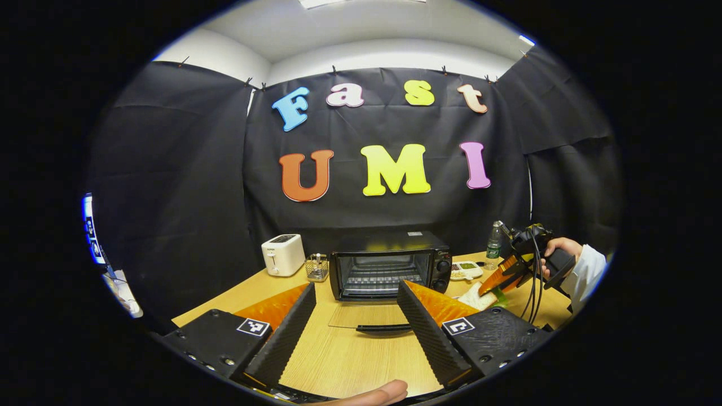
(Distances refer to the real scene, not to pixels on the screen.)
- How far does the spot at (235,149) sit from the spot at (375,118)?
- My estimate is 30.8 inches.
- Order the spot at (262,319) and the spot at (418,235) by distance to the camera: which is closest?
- Pretty sure it's the spot at (262,319).
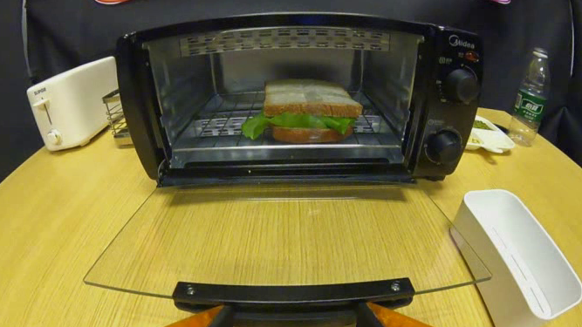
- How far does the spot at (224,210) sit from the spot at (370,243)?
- My estimate is 5.3 inches.
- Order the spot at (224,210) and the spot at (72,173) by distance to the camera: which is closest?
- Pretty sure it's the spot at (224,210).
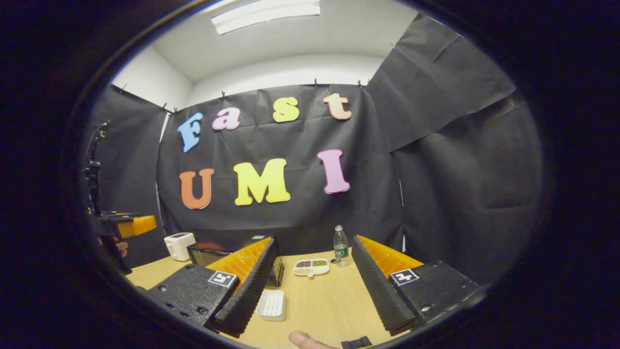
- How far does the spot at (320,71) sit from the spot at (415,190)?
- My estimate is 63.4 inches.
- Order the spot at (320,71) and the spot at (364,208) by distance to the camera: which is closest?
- Pretty sure it's the spot at (364,208).
